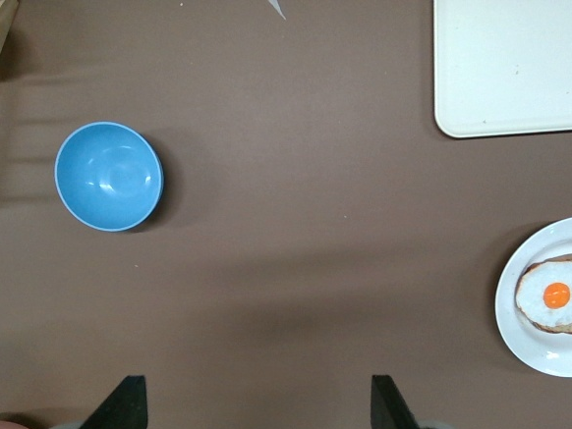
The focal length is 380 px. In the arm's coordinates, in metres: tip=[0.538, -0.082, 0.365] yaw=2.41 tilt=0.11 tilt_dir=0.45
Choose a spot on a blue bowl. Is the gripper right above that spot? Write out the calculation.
Blue bowl: pixel (107, 169)
Going straight down, the gripper lands at: (288, 233)
Gap right in the image ≈ -0.239 m
Gap up in the image ≈ 0.093 m
Image right, in the arm's axes = (cos(yaw), sin(yaw)) = (cos(2.41), sin(2.41)) = (-0.744, 0.668)
Image up, in the arm's axes = (-sin(yaw), cos(yaw)) = (-0.668, -0.744)
Move = gap right * image right + gap up * image up = -0.239 * (-0.744, 0.668) + 0.093 * (-0.668, -0.744) = (0.116, -0.229) m
New position = tip + move = (0.538, -0.082) + (0.116, -0.229) = (0.654, -0.311) m
Distance to move = sqrt(0.116^2 + (-0.229)^2) = 0.257 m
Lined up (within 0.02 m)? 0.257 >= 0.02, so no
